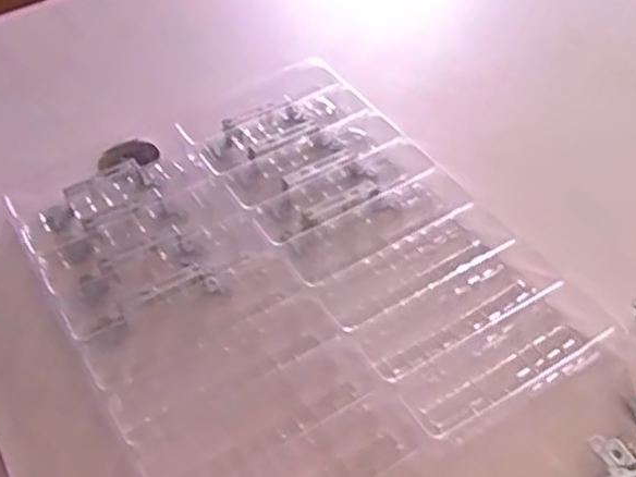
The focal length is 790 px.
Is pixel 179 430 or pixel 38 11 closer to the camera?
pixel 179 430

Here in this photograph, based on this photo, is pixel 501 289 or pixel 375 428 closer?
pixel 375 428

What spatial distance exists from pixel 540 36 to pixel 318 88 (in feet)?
0.84

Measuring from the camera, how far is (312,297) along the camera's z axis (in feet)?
2.00

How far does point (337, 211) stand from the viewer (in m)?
0.67

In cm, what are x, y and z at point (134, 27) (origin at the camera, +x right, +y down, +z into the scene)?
(-23.8, -27.3, 103.0)

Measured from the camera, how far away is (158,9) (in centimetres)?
104.8

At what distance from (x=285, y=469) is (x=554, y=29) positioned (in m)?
0.58

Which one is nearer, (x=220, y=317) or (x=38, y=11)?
(x=220, y=317)

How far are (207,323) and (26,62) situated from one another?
1.357 ft

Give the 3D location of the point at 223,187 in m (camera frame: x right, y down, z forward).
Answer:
(-0.084, -0.045, 0.707)

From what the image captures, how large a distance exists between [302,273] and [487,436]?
8.35 inches

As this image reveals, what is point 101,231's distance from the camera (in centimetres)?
69.8

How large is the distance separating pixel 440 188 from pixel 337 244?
108mm

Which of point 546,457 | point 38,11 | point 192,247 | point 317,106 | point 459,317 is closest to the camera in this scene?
point 546,457

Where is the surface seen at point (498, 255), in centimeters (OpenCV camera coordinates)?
(14.6, 1.4, 64.4)

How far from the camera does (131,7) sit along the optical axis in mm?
1018

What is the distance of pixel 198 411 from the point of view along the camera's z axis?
570mm

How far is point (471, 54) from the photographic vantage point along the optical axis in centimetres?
87.7

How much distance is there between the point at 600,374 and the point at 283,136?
1.242 feet

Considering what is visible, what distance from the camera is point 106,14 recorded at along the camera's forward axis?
3.280 feet

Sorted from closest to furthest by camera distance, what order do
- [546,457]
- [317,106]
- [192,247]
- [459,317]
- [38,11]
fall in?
[546,457]
[459,317]
[192,247]
[317,106]
[38,11]

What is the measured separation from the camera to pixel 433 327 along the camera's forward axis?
0.61 meters
